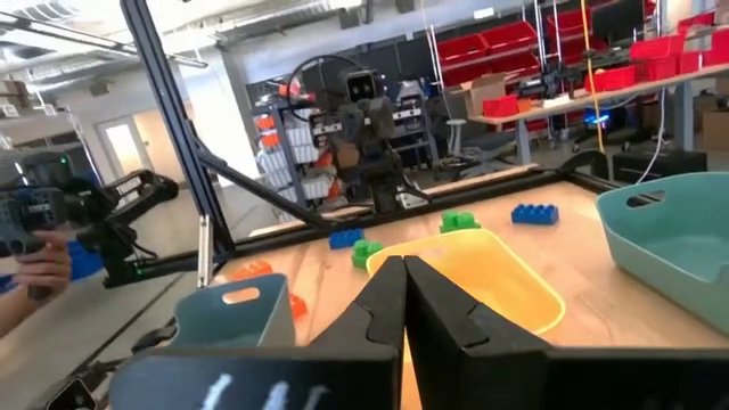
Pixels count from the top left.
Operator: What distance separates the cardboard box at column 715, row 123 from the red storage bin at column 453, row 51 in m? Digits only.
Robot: 2.379
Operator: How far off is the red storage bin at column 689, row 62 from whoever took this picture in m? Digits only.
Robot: 2.322
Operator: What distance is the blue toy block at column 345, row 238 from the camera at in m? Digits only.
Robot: 0.683
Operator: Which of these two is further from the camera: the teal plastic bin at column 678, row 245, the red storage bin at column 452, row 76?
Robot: red storage bin
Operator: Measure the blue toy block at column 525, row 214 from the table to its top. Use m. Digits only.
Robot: 0.018
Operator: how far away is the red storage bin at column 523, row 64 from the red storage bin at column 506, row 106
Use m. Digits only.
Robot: 1.932
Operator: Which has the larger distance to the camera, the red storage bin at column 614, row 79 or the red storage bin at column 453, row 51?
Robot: red storage bin at column 453, row 51
